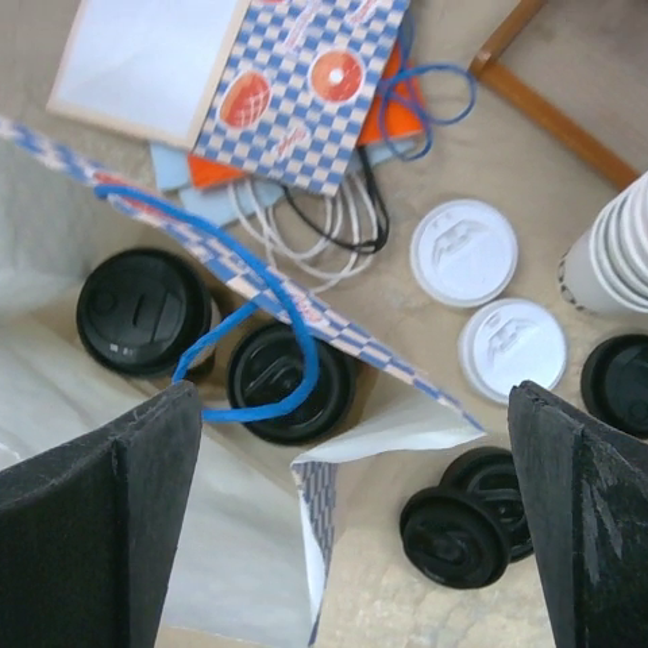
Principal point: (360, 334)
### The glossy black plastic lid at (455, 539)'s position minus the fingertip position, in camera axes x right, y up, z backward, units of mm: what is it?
(73, -139, -289)

